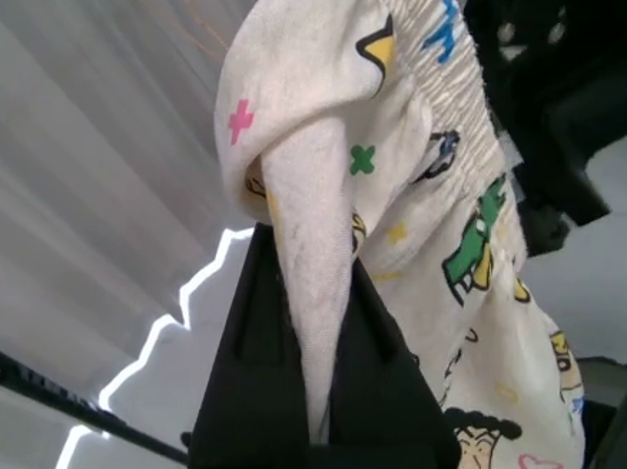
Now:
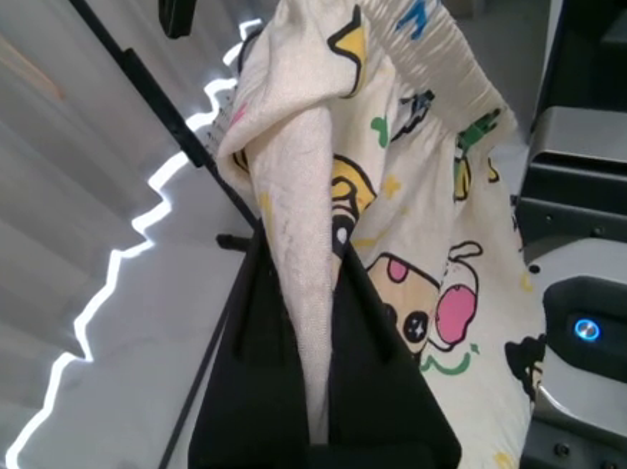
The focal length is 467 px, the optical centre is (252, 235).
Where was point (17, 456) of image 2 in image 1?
[109, 398]
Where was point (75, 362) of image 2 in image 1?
[172, 325]
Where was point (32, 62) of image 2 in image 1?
[196, 45]
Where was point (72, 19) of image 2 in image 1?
[238, 10]
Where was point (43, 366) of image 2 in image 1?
[146, 322]
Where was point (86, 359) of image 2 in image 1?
[183, 325]
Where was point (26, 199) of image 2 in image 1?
[165, 168]
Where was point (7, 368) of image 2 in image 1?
[117, 315]
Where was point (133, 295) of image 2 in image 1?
[238, 276]
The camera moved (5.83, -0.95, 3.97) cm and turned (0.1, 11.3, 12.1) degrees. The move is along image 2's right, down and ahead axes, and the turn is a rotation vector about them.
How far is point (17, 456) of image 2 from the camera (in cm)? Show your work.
In image 1: (109, 398)
Lens distortion: small
With the camera's turn undone = (109, 398) rotated by (-0.1, -11.3, -12.1) degrees = (43, 450)
Disparity in x = 43 - 17 = 26 px
Pixels from centre = 43 - 252 = -209 px
Depth = (focal length * move right - pixels from centre * move ahead) / disparity = (467 * 5.83 - (-209) * 3.97) / 26 = (2722.61 - (-829.73)) / 26 = 3552.34 / 26 = 136.6 cm
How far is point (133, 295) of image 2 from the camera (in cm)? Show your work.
In image 1: (238, 276)
Lens distortion: small
With the camera's turn undone = (238, 276) rotated by (-0.1, -11.3, -12.1) degrees = (154, 290)
Disparity in x = 154 - 133 = 21 px
Pixels from centre = 154 - 252 = -98 px
Depth = (focal length * move right - pixels from centre * move ahead) / disparity = (467 * 5.83 - (-98) * 3.97) / 21 = (2722.61 - (-389.06)) / 21 = 3111.67 / 21 = 148.2 cm
